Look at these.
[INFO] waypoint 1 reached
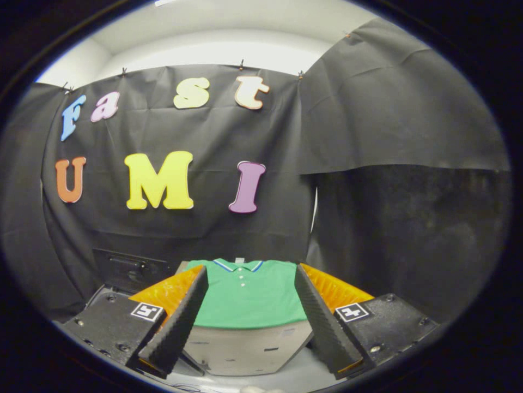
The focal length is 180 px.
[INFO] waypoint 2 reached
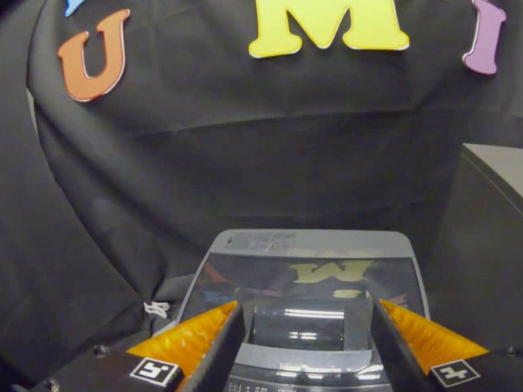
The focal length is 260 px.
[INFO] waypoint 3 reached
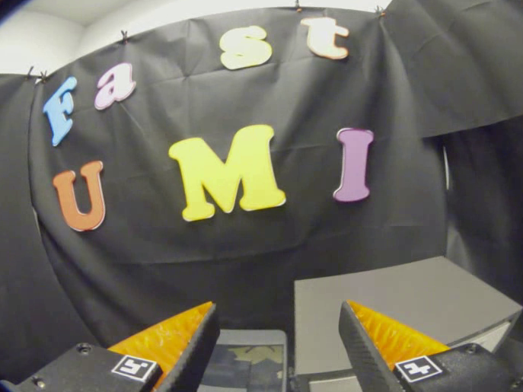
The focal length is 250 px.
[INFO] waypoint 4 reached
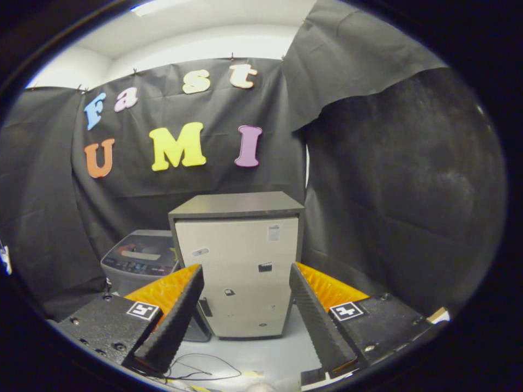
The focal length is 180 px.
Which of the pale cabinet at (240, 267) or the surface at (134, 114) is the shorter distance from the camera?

Should be the pale cabinet at (240, 267).

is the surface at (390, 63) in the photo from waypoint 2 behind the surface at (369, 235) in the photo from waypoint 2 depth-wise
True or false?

true

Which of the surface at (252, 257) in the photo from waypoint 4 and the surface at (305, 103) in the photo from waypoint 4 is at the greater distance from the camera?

Looks like the surface at (305, 103) in the photo from waypoint 4.

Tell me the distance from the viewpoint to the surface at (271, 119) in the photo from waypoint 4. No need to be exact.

That's 40 inches.

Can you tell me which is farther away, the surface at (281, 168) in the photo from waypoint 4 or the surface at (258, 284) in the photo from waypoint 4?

That would be the surface at (281, 168) in the photo from waypoint 4.

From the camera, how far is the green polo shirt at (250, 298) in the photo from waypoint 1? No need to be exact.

It's about 14 inches away.

